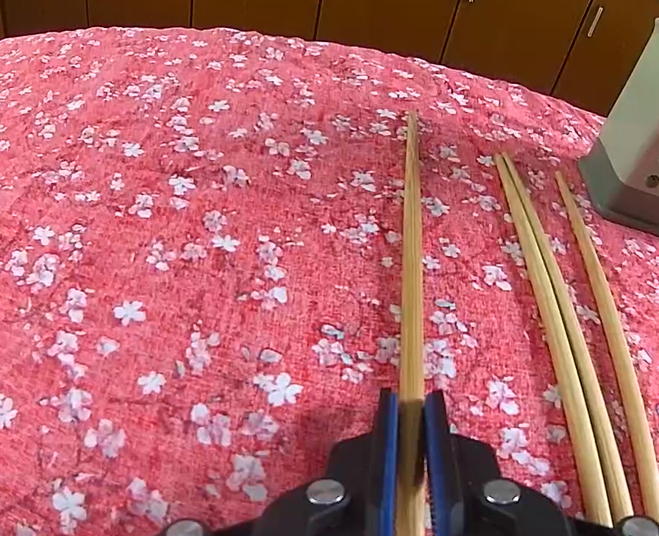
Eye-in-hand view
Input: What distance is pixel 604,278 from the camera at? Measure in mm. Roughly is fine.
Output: 166 millimeters
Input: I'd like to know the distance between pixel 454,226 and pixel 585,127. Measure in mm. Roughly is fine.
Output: 176 millimeters
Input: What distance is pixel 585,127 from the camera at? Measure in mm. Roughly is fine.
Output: 273 millimeters
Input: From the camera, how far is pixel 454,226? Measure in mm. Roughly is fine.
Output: 183 millimeters
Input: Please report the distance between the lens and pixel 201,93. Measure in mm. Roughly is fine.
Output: 231 millimeters
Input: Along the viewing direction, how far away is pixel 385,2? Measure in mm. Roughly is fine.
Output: 1097 millimeters
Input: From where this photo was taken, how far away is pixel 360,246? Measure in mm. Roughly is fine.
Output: 168 millimeters
